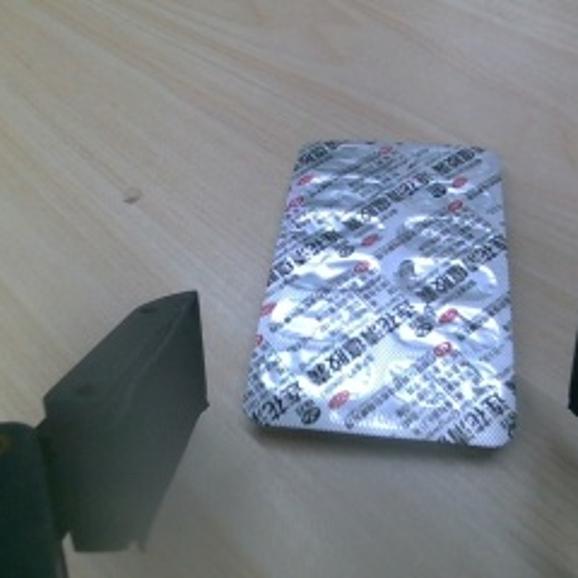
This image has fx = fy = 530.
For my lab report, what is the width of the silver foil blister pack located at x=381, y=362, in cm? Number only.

5.7

